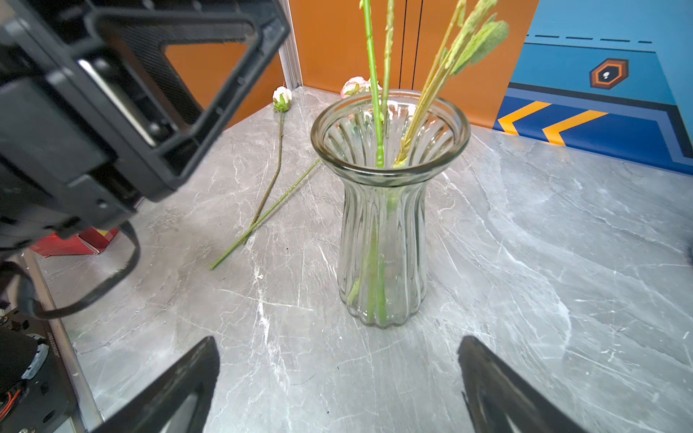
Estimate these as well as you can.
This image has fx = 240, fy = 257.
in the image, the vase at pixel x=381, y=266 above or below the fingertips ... Above.
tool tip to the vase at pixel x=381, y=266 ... 12 cm.
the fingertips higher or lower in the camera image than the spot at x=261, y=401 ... Higher.
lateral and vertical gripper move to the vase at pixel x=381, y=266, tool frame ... 4 cm to the right, 4 cm down.
